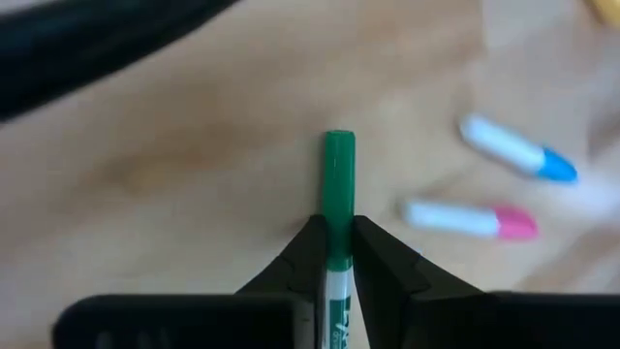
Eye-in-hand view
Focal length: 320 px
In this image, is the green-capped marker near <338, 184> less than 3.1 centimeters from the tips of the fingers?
yes
